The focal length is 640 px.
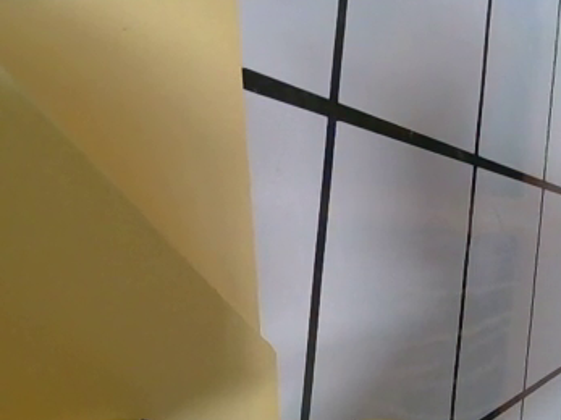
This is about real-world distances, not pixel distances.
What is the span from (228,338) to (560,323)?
0.990ft

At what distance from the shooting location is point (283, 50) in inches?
5.04

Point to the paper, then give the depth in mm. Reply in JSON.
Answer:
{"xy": [16, 244], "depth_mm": 81}

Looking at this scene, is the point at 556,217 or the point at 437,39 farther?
the point at 556,217

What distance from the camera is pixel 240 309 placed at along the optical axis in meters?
0.123

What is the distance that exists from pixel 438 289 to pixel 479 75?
0.249ft

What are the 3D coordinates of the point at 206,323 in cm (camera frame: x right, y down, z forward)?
(-1.3, 2.0, 11.3)

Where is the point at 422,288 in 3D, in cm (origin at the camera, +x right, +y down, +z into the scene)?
(4.3, 2.4, 19.6)

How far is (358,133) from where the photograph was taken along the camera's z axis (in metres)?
0.156

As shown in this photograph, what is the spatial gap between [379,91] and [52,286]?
0.340ft

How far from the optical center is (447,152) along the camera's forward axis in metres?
0.204

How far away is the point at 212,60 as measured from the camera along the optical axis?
11.0 cm

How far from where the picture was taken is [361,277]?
16.2cm

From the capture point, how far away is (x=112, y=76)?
92 mm

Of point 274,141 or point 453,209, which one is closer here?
point 274,141

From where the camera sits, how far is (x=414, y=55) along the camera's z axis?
0.588 feet

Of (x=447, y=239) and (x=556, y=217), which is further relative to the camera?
(x=556, y=217)

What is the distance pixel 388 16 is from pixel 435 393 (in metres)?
0.121
